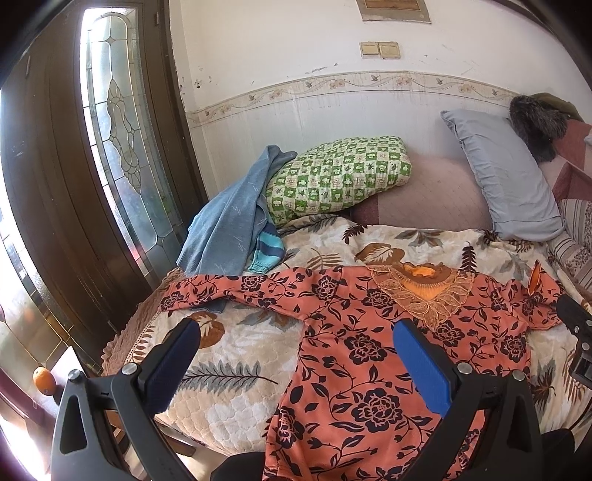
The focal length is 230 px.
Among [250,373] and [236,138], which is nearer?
[250,373]

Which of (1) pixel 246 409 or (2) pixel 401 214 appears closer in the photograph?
(1) pixel 246 409

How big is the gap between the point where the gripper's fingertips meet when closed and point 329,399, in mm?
258

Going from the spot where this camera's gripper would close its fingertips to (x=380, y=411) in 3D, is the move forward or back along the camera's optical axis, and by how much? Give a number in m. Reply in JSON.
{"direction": "forward", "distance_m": 0.128}

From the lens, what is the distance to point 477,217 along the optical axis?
0.61 m

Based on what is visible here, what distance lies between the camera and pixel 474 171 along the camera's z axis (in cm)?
58.8

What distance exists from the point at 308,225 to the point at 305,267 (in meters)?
0.19

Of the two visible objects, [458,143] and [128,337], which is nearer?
[128,337]

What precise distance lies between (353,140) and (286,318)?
2.363ft

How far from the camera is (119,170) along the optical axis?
0.71m

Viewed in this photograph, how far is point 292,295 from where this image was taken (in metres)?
0.51

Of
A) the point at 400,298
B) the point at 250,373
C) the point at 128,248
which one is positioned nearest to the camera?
the point at 250,373

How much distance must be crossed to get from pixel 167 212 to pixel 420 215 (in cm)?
113.7

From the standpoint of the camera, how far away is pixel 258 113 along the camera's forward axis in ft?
3.21

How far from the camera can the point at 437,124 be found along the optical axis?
2.416 feet

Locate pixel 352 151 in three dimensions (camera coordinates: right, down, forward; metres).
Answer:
(0.200, -0.359, 0.717)

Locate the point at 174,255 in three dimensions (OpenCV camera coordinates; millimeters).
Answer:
(-638, 5, 1083)

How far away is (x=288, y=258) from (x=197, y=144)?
3.150 feet

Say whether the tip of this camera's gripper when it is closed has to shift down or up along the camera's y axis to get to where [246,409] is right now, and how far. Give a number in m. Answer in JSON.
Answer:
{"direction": "down", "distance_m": 0.219}

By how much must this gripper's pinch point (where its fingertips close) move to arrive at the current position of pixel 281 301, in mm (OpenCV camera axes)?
(-31, 70, 373)

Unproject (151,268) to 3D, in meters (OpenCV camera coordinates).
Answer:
(-0.693, 0.067, 0.941)

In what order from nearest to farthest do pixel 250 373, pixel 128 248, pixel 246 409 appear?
pixel 246 409
pixel 250 373
pixel 128 248

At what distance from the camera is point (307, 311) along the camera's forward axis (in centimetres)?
45.8

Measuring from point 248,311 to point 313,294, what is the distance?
6.00 inches

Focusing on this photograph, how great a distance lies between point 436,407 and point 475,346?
1.304ft

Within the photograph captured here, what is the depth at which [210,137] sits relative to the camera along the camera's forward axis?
1.13 m

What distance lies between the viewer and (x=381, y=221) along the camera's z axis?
75.6 cm
